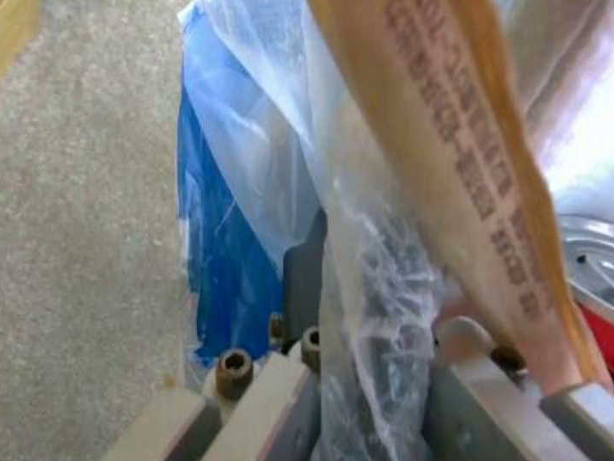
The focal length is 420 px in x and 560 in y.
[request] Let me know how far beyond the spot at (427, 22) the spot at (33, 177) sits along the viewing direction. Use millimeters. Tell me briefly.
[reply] 346mm more distance.
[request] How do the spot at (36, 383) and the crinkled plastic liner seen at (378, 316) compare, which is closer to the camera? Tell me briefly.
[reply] The crinkled plastic liner seen at (378, 316), I think.
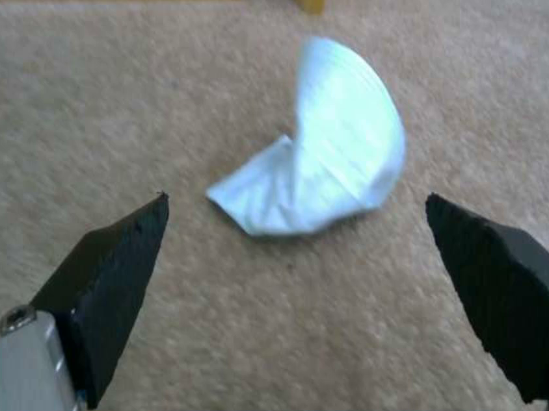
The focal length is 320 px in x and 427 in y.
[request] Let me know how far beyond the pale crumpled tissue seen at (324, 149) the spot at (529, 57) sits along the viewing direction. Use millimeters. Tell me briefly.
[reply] 265mm more distance.
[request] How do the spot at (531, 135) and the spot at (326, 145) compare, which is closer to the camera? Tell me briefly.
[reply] The spot at (326, 145), I think.
